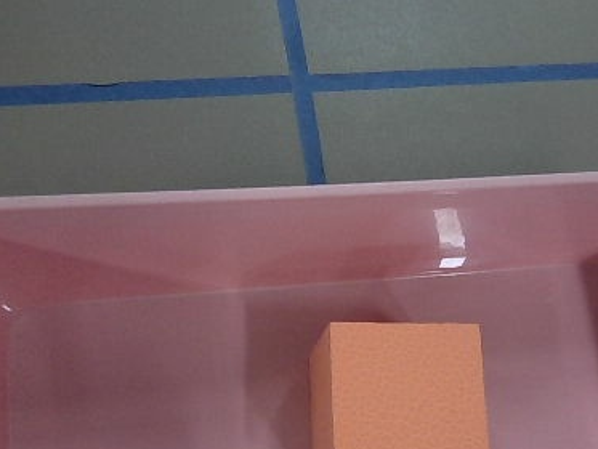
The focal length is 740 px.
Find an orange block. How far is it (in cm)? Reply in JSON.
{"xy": [398, 388], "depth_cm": 29.1}
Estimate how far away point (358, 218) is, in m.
0.290
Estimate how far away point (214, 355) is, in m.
0.336
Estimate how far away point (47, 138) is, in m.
0.350
